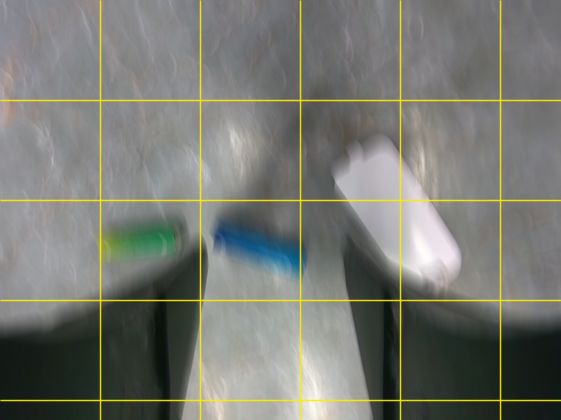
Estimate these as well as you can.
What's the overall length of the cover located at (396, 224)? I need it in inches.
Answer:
2.5
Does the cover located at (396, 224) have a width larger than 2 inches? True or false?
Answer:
False
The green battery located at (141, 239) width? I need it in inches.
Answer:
0.4
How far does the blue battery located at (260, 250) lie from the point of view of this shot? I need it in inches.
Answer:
6.1
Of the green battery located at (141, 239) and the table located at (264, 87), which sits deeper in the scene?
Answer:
green battery
